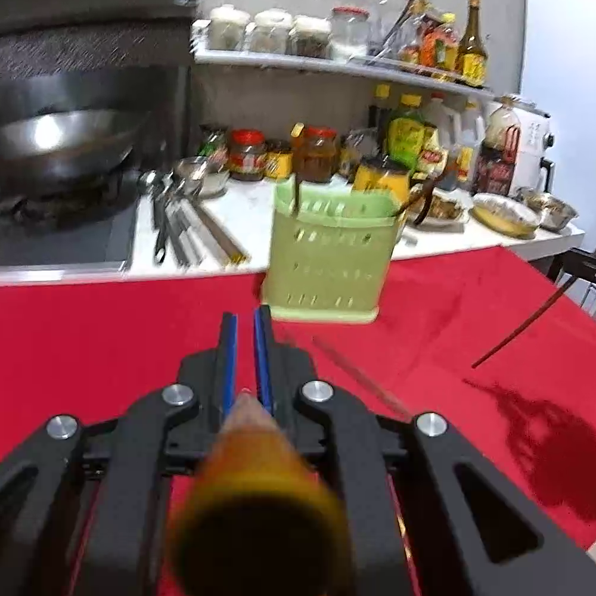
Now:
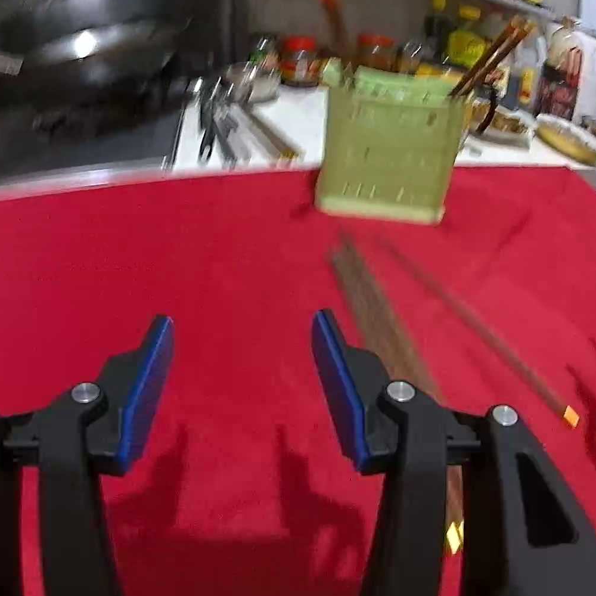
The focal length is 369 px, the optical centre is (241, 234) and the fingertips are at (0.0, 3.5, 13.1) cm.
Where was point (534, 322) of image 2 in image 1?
[460, 402]
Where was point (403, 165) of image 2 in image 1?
[341, 277]
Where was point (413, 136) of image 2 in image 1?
[350, 252]
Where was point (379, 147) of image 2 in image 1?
[320, 263]
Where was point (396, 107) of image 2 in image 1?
[336, 228]
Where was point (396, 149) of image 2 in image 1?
[335, 264]
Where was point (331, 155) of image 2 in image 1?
[275, 268]
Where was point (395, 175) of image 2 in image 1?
[334, 286]
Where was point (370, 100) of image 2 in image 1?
[310, 225]
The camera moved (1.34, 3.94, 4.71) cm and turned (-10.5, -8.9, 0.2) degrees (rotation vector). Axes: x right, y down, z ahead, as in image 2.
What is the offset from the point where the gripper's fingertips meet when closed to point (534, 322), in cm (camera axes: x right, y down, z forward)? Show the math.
Match in image 1: (460, 402)
Lens distortion: too large to triangulate
Depth ≈ 23.0 cm
Right of the camera ≈ 24.7 cm
Down from the camera ≈ 7.4 cm
From the fingertips = (right, down, depth) − fingertips = (24.7, 7.4, 23.0) − (0.0, 3.5, 13.1) = (24.7, 3.9, 9.9) cm
If I closed now, would that point be between the fingertips? no
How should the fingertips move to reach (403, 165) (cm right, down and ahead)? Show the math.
Match in image 1: (341, 277)
Lens distortion: too large to triangulate
Depth ≈ 31.9 cm
Right of the camera ≈ 15.3 cm
Down from the camera ≈ -6.5 cm
From the fingertips = (right, down, depth) − fingertips = (15.3, -6.5, 31.9) − (0.0, 3.5, 13.1) = (15.3, -10.0, 18.8) cm
If I closed now, would that point be between the fingertips? no
